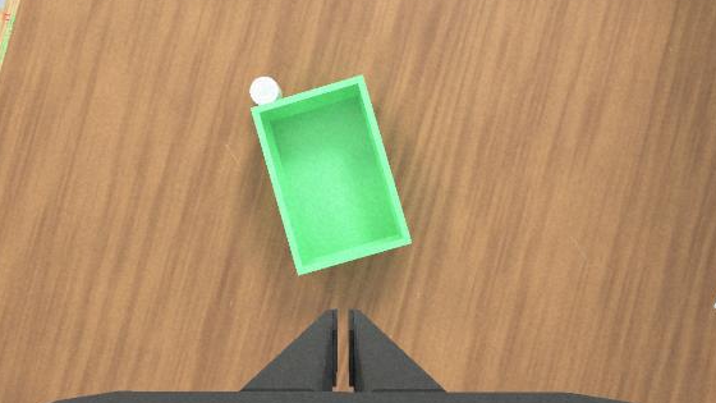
<question>Estimate, in the real 3D scene, the distance from pixel [187, 210] to the tray at pixel [330, 175]. In millimeters, please. No need to be exact.</question>
<answer>The actual distance between pixel [187, 210] and the tray at pixel [330, 175] is close to 95 mm.</answer>
<question>Estimate, in the real 3D scene, the distance from the cap at pixel [265, 91] to pixel [140, 207]. In millimeters, please. No need to be exact.</question>
<answer>The actual distance between the cap at pixel [265, 91] and pixel [140, 207] is close to 112 mm.</answer>
<question>Estimate, in the real 3D scene, the distance from pixel [371, 205] to pixel [386, 291]. In millimeters, please. No need to be exact.</question>
<answer>The actual distance between pixel [371, 205] and pixel [386, 291] is close to 55 mm.</answer>
<question>Estimate, in the real 3D scene, the distance from pixel [555, 310] to pixel [590, 182]. In millimeters, please. No need to be exact.</question>
<answer>The actual distance between pixel [555, 310] and pixel [590, 182] is close to 83 mm.</answer>
<question>Please report the distance between the lens and the cap at pixel [265, 91]. In millimeters, please. No need to be exact.</question>
<answer>From the lens, the cap at pixel [265, 91] is about 285 mm away.</answer>
<question>The tray at pixel [330, 175]: more than 100 mm from the lens or not? Reply YES or NO.</question>
<answer>YES</answer>
<question>What depth would a depth sensor at the camera report for pixel [555, 310] in millimeters? No need to be exact.</question>
<answer>From the viewpoint of this photo, pixel [555, 310] is 301 mm away.</answer>
